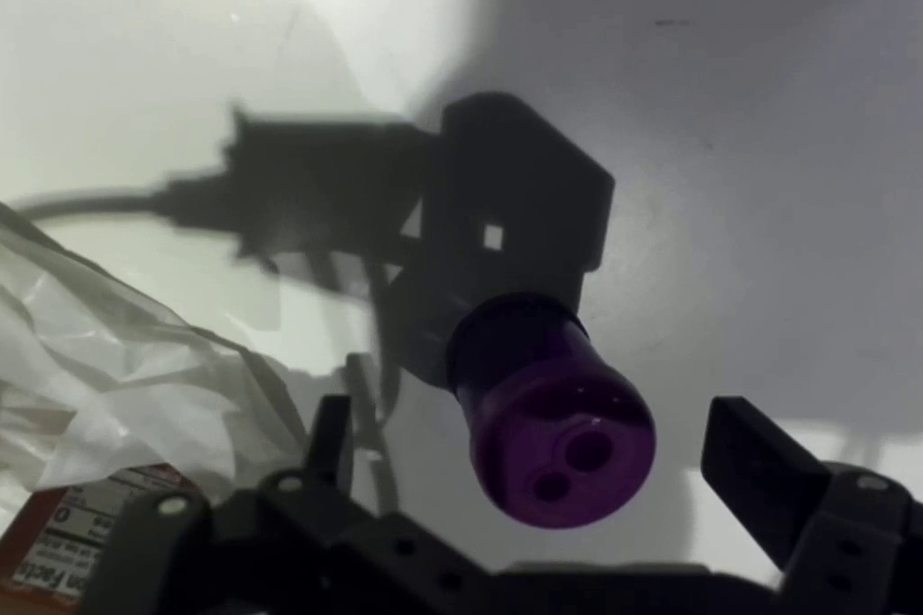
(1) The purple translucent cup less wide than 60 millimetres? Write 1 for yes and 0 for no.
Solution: 1
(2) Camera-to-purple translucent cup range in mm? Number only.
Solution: 154
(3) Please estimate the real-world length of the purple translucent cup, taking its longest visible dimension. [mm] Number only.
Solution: 70
